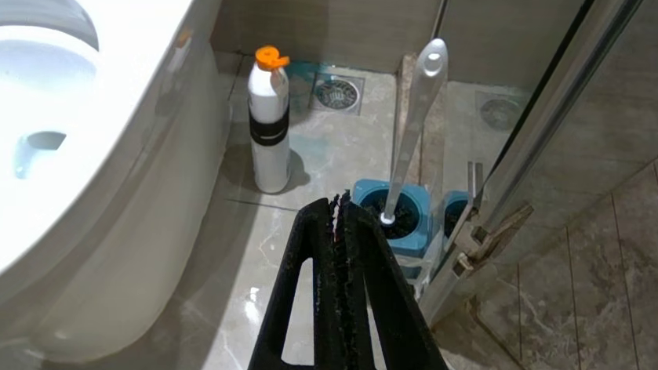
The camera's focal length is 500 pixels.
Looking at the picture, what's the actual width of the cleaner bottle at pixel (268, 78) in mm?
56

Estimate the real-world distance between the brush handle at pixel (432, 61) and the cleaner bottle at pixel (268, 78). Give it in mm.
299

I need to know which of the brush handle at pixel (432, 61) and the cleaner bottle at pixel (268, 78) is farther from the camera.
cleaner bottle

